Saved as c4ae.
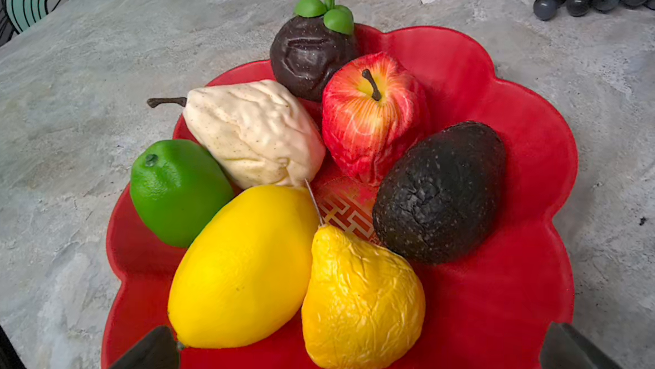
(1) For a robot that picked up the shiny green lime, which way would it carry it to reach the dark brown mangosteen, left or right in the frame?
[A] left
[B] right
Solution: B
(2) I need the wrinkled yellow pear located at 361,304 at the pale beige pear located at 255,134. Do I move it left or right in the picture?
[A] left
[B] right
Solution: A
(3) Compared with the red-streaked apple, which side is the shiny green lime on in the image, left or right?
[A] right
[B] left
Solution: B
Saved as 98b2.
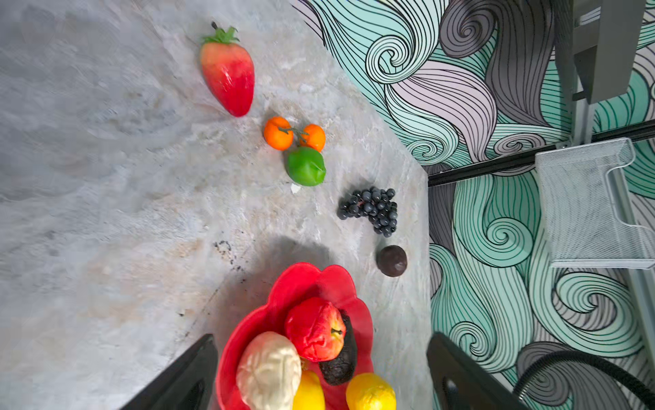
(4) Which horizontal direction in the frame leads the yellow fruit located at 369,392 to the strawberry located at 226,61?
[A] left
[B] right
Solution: A
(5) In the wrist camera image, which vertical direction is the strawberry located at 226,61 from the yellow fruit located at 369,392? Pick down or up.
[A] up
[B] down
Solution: A
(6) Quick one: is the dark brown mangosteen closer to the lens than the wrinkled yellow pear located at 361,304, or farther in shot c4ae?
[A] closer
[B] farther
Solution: B
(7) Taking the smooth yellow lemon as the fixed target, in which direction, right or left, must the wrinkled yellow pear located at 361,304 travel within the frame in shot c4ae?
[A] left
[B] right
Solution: A
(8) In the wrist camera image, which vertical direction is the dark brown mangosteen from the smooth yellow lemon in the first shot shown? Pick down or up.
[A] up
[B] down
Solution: A
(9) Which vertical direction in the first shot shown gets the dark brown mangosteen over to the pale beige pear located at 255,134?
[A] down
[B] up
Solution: A
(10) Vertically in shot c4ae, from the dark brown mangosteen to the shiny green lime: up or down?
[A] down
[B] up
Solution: A
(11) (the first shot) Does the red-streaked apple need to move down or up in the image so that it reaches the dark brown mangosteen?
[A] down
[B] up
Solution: B
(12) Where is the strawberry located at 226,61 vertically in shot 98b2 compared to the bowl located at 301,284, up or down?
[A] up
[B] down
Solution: A
